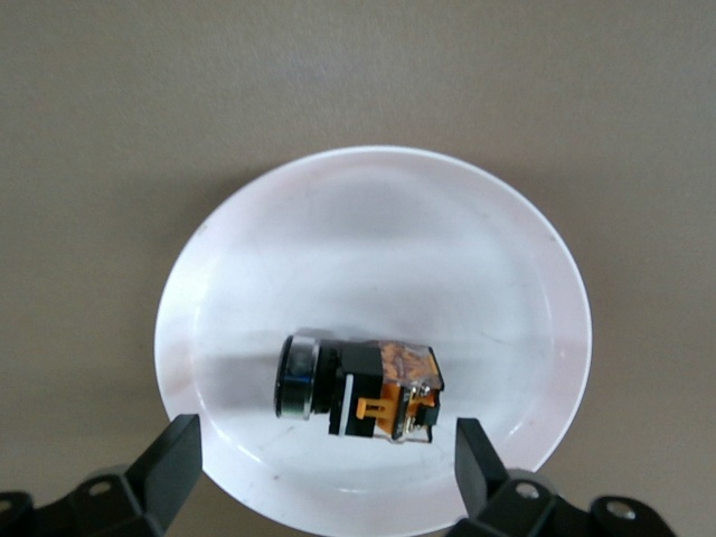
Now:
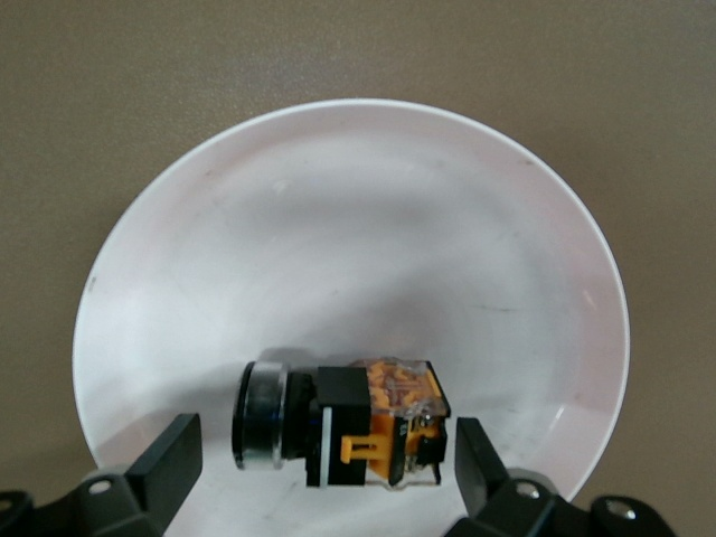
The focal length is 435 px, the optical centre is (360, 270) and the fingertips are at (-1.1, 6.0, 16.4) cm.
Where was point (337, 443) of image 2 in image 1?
[355, 403]
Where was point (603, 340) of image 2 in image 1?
[564, 387]
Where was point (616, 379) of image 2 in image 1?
[564, 419]
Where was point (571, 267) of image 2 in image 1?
[557, 326]
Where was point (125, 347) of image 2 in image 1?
[200, 291]
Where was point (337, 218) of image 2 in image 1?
[394, 233]
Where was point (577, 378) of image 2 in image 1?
[536, 410]
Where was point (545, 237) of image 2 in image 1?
[545, 296]
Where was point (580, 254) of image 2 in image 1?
[567, 318]
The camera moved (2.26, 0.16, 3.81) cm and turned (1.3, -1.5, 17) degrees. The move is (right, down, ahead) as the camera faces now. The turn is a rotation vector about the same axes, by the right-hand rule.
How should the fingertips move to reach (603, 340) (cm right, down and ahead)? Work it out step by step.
In image 1: (564, 387)
Lens distortion: small
Corrected for the turn = (564, 387) rotated by (-1.3, 1.5, -17) degrees = (606, 331)
Parallax in y = 331 - 340 = -9 px, too small to triangulate
Estimated depth ~ 15.1 cm
Right of the camera = (x - centre x) * depth / focal length = (603 - 360) * 15.1 / 435 = 8.4 cm
Down from the camera = (y - centre y) * depth / focal length = (340 - 270) * 15.1 / 435 = 2.4 cm
From the fingertips = (right, down, depth) - fingertips = (8.4, 2.4, 15.1) - (-1.1, 6.0, 16.4) = (9.5, -3.6, -1.3) cm
Would closing now pinch that exact spot? no
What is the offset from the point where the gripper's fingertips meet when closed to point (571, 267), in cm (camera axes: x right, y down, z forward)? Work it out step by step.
In image 1: (557, 326)
Lens distortion: small
Corrected for the turn = (557, 326) rotated by (-1.3, 1.5, -17) degrees = (580, 274)
Parallax in x = 580 - 571 = 9 px, too small to triangulate
Estimated depth ~ 14.9 cm
Right of the camera = (x - centre x) * depth / focal length = (571 - 360) * 14.9 / 435 = 7.2 cm
Down from the camera = (y - centre y) * depth / focal length = (267 - 270) * 14.9 / 435 = -0.1 cm
From the fingertips = (right, down, depth) - fingertips = (7.2, -0.1, 14.9) - (-1.1, 6.0, 16.4) = (8.3, -6.1, -1.5) cm
Would closing now pinch that exact spot? no
